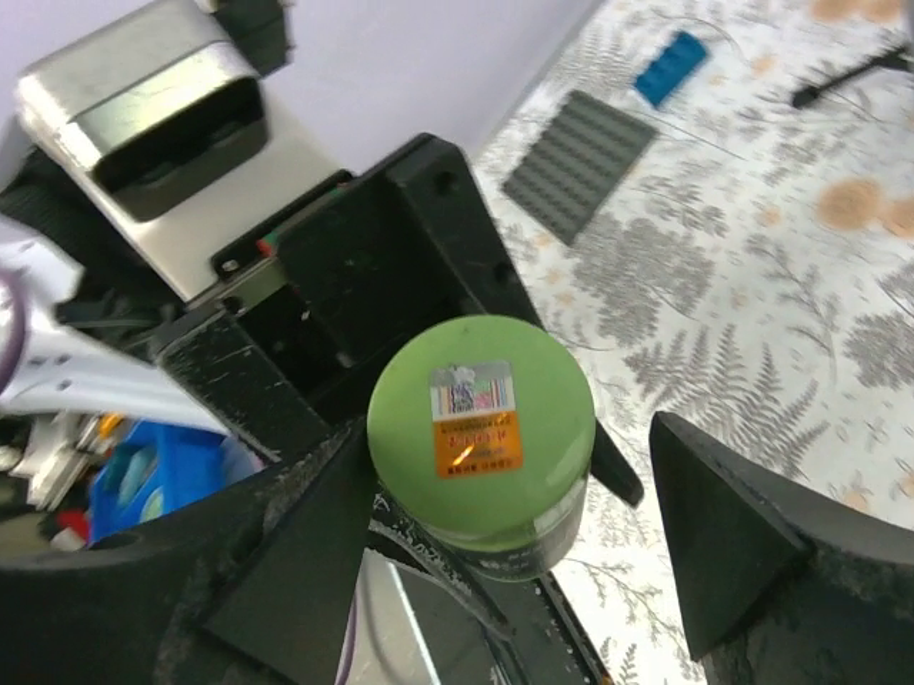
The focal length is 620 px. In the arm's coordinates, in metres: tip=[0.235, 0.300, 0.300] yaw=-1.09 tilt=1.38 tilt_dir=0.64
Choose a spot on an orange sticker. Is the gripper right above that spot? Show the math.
Orange sticker: pixel (479, 448)
Where the gripper would land: (513, 425)
Gap right in the picture ~ 0.007 m (measured in the arm's xy plane; from this camera angle, the point appears left of the landing spot)
Gap up in the picture ~ -0.012 m
Picture right, in the arm's axes = (cos(yaw), sin(yaw)) = (cos(-1.09), sin(-1.09)) = (0.462, -0.887)
Picture up, in the arm's axes = (-sin(yaw), cos(yaw)) = (0.887, 0.462)
Move = gap right * picture right + gap up * picture up = 0.007 * (0.462, -0.887) + (-0.012) * (0.887, 0.462) = (-0.007, -0.012) m
Goal = tip + move = (0.235, 0.300) + (-0.007, -0.012) = (0.228, 0.288) m
Length of the move = sqrt((-0.007)**2 + (-0.012)**2) = 0.014 m
Lined up (within 0.02 m)? 0.014 < 0.02, so yes
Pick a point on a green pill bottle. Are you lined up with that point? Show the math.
Green pill bottle: pixel (479, 406)
Where the gripper would land: (513, 425)
Gap right in the picture ~ 0.008 m (measured in the arm's xy plane; from this camera angle, the point appears left of the landing spot)
Gap up in the picture ~ -0.003 m
Picture right, in the arm's axes = (cos(yaw), sin(yaw)) = (cos(-1.09), sin(-1.09)) = (0.462, -0.887)
Picture up, in the arm's axes = (-sin(yaw), cos(yaw)) = (0.887, 0.462)
Move = gap right * picture right + gap up * picture up = 0.008 * (0.462, -0.887) + (-0.003) * (0.887, 0.462) = (0.001, -0.008) m
Goal = tip + move = (0.235, 0.300) + (0.001, -0.008) = (0.236, 0.292) m
Length of the move = sqrt(0.001**2 + (-0.008)**2) = 0.008 m
Lined up (within 0.02 m)? 0.008 < 0.02, so yes
